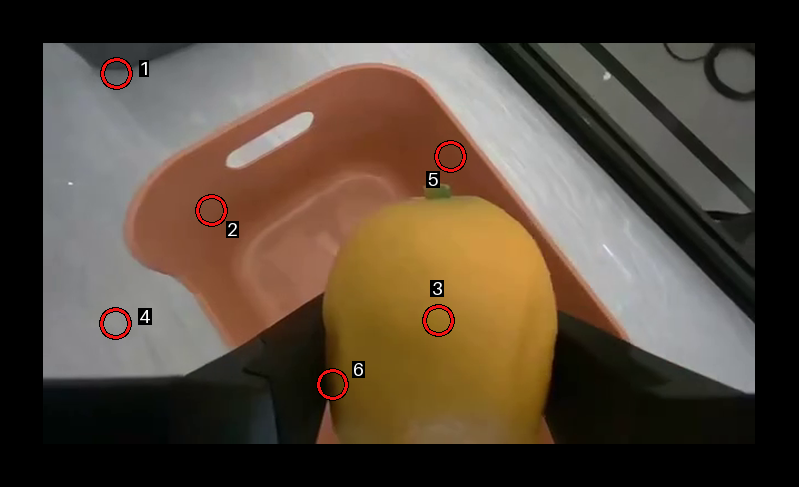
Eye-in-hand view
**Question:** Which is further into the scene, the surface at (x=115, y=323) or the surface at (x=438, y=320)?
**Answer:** surface at (x=115, y=323)

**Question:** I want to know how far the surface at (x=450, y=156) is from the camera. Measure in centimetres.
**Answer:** 18.0

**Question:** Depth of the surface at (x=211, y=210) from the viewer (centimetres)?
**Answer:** 17.7

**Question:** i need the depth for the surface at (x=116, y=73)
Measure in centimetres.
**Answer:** 23.2

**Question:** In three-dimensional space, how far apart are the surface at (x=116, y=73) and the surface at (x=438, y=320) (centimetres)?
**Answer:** 28.2

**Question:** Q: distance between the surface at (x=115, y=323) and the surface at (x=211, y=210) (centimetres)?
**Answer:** 9.2

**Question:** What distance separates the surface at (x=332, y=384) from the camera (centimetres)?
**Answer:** 8.2

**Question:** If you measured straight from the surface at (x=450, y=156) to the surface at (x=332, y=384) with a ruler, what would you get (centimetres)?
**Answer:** 13.0

